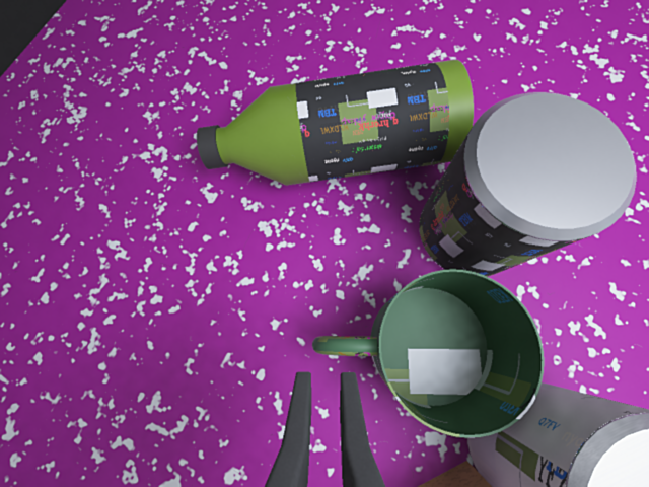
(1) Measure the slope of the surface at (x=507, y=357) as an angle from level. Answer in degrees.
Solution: 90
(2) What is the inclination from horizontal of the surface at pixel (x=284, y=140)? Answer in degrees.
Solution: 36
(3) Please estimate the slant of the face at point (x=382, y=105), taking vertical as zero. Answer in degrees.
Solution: 75
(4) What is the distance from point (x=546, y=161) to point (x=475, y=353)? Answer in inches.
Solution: 5
